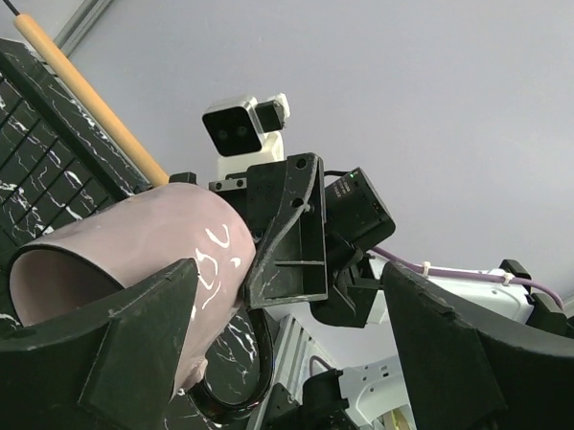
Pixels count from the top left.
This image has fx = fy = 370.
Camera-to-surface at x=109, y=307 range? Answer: Approx. 9.2 cm.
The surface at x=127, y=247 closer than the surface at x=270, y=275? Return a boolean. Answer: True
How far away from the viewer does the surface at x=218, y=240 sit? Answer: Approx. 18.0 cm.
